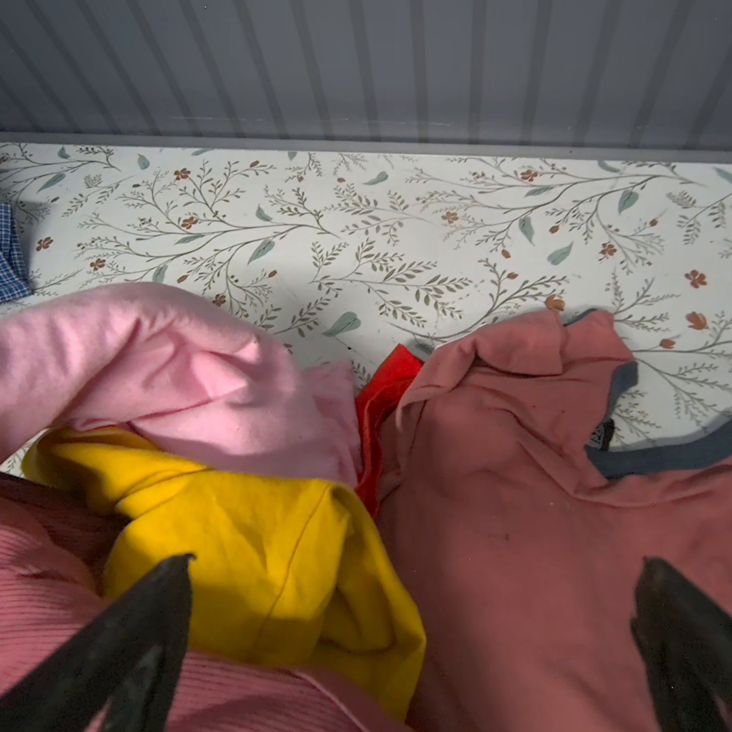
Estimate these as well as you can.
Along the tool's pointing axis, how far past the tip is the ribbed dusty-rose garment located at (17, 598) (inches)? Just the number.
1.2
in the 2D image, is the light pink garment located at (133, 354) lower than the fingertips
no
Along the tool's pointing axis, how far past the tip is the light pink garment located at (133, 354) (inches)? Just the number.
4.6
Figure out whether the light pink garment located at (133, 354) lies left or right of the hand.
left
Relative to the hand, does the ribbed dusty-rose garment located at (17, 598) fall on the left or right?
left
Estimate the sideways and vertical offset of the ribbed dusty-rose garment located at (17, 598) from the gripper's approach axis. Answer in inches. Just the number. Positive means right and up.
-4.9, -1.9
